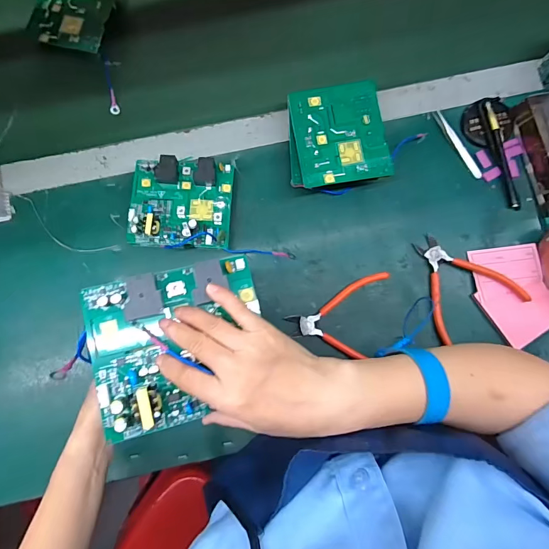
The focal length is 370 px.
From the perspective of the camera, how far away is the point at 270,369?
25.1 cm

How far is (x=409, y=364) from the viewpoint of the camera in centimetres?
27.6

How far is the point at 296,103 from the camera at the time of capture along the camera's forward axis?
47.6 cm

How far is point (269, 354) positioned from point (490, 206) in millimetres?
423

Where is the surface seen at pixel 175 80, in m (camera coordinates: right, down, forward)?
(-0.151, -0.294, 0.538)

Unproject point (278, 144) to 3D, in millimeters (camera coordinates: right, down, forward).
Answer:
(5, -184, 513)

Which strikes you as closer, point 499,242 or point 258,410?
point 258,410

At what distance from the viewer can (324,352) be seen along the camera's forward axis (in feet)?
1.566

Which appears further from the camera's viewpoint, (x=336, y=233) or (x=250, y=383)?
(x=336, y=233)

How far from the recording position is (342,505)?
0.235 m

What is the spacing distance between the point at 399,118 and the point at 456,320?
290 mm

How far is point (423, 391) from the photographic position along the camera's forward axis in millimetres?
269

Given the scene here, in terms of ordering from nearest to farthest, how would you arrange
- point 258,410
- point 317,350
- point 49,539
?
point 258,410 < point 49,539 < point 317,350

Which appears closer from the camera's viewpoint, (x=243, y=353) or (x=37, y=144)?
(x=243, y=353)

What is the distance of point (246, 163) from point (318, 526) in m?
0.426

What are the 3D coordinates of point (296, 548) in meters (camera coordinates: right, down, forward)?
(0.012, 0.156, 0.217)

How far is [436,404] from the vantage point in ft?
0.886

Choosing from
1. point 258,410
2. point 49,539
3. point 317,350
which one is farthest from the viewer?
point 317,350

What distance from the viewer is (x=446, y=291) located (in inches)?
19.43

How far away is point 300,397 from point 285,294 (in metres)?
0.258

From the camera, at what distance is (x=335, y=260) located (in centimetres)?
50.4

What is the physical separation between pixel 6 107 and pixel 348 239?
507 mm

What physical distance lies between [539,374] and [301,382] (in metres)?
0.192
